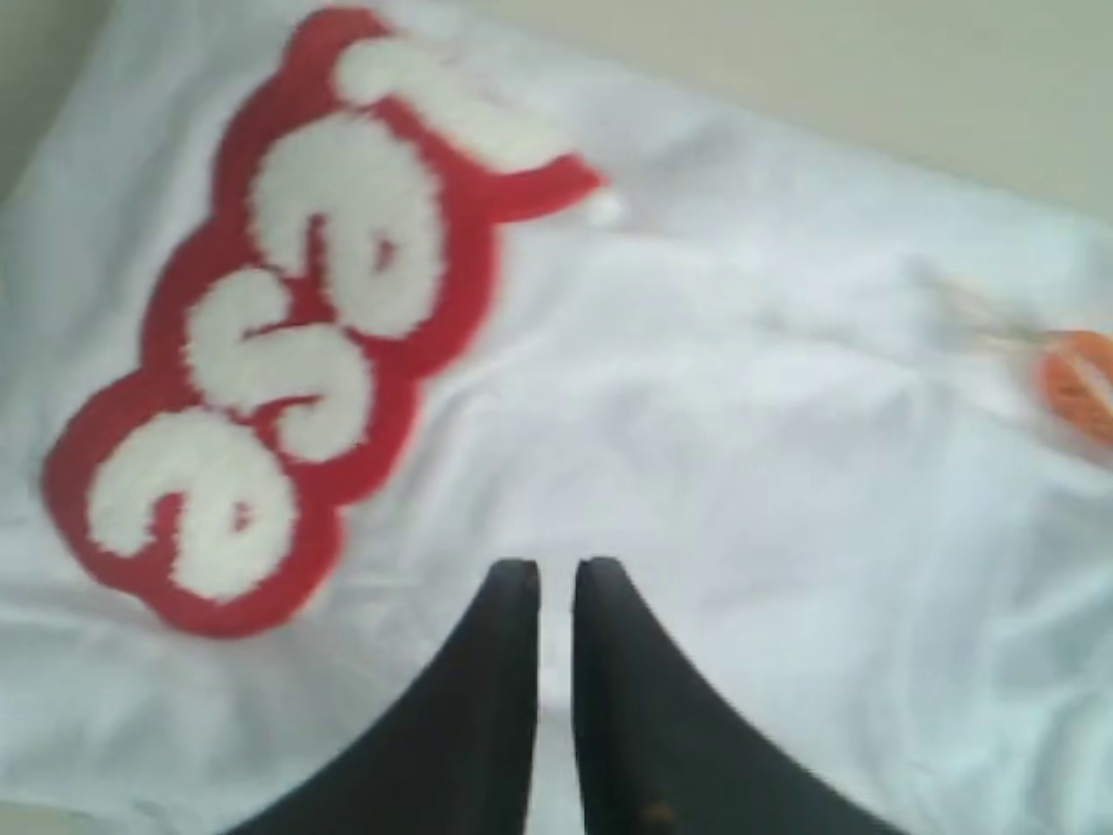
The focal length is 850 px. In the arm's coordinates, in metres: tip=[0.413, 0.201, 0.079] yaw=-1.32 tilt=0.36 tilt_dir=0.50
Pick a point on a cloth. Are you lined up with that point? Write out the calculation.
Cloth: at (713, 390)
Where the gripper would land: (578, 509)
Error right in the image: about 0.031 m
Error up in the image: about 0.030 m
Image right, in the arm's axes = (cos(yaw), sin(yaw)) = (cos(-1.32), sin(-1.32)) = (0.248, -0.969)
Image up, in the arm's axes = (-sin(yaw), cos(yaw)) = (0.969, 0.248)
Move = error right * image right + error up * image up = 0.031 * (0.248, -0.969) + 0.030 * (0.969, 0.248) = (0.037, -0.023) m
Target = tip + move = (0.413, 0.201) + (0.037, -0.023) = (0.450, 0.178) m
Distance to move = sqrt(0.037^2 + (-0.023)^2) = 0.044 m
Lined up (within 0.02 m)? 0.044 >= 0.02, so no
